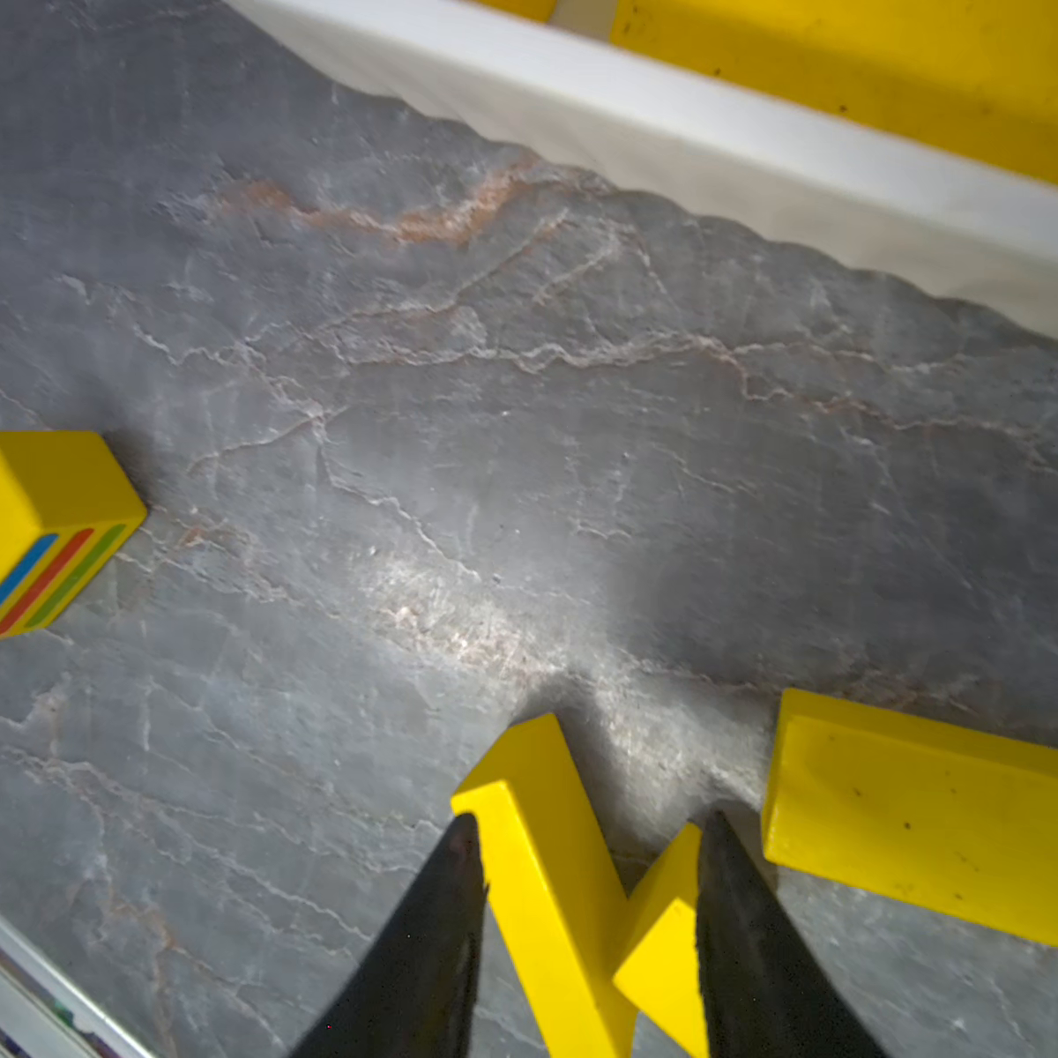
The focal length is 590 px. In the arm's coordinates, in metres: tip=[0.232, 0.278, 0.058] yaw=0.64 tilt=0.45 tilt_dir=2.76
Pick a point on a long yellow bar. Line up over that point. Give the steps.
Long yellow bar: pixel (558, 878)
Going straight down, the gripper lands at: (632, 729)
Error right in the image ≈ -0.011 m
Error up in the image ≈ -0.019 m
Image right, in the arm's axes = (cos(yaw), sin(yaw)) = (cos(0.64), sin(0.64)) = (0.802, 0.597)
Image up, in the arm's axes = (-sin(yaw), cos(yaw)) = (-0.597, 0.802)
Move = error right × image right + error up × image up = -0.011 × (0.802, 0.597) + (-0.019) × (-0.597, 0.802) = (0.003, -0.022) m
Target = tip + move = (0.232, 0.278) + (0.003, -0.022) = (0.235, 0.256) m
Distance to move = √(0.003² + (-0.022)²) = 0.022 m
Lined up to begin with (within 0.02 m)? 0.022 ≥ 0.02, so no
